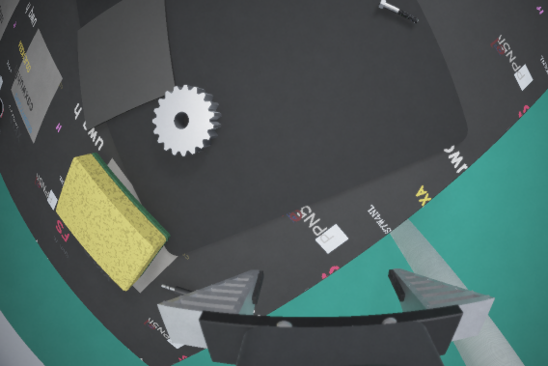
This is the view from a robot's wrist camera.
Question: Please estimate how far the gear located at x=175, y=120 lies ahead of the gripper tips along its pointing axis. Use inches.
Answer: 1.8 in in the pointing direction.

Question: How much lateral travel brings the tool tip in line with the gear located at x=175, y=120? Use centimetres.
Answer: Probably 9.3 cm left.

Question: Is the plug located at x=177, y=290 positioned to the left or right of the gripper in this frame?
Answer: Left.

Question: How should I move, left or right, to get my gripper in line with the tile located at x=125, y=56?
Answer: From what I can see, left.

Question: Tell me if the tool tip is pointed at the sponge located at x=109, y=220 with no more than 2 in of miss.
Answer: no

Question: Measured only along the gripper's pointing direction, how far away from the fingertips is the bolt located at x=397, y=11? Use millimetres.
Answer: About 50 mm along the axis.

